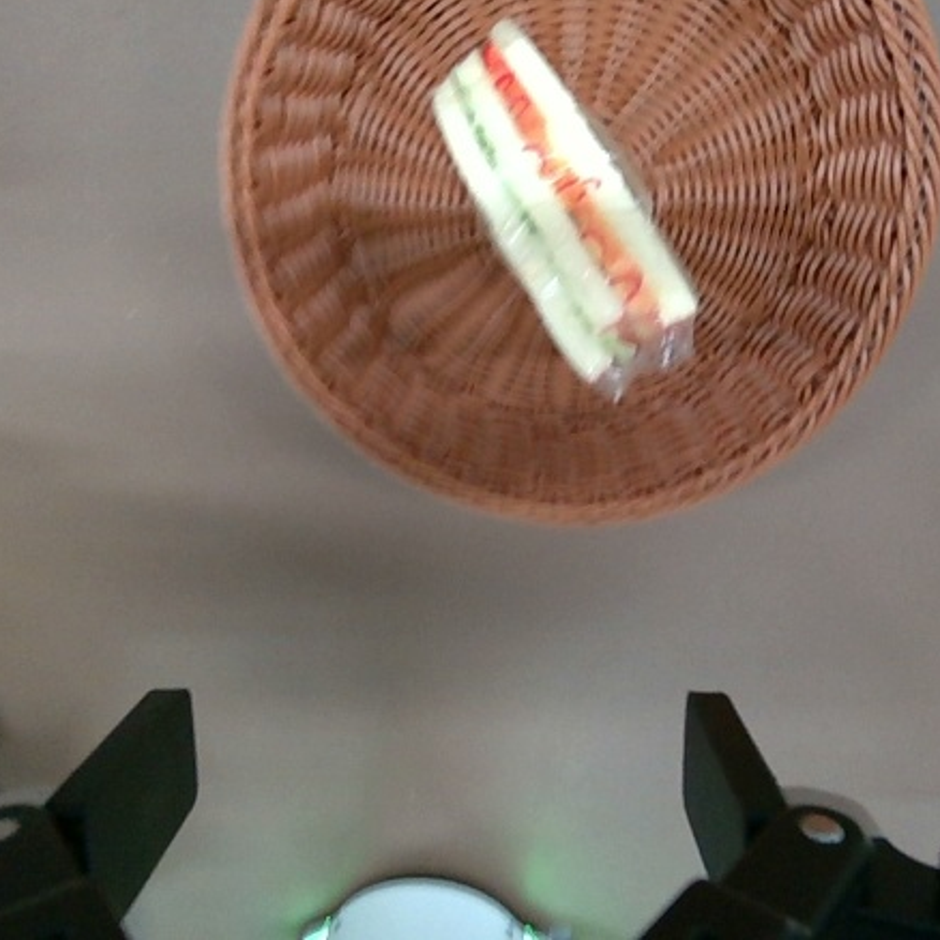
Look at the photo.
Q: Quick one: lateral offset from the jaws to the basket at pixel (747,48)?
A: right by 11 centimeters
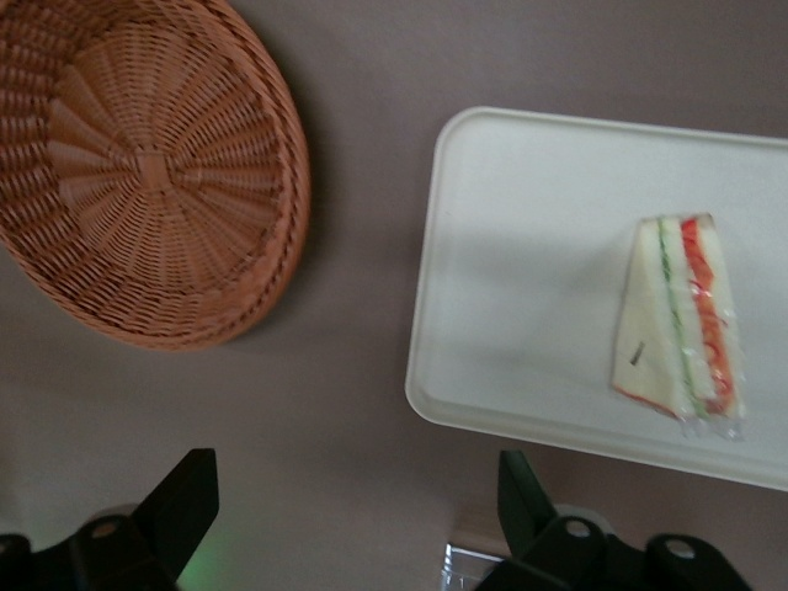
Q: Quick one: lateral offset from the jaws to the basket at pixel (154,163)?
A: left by 19 centimeters
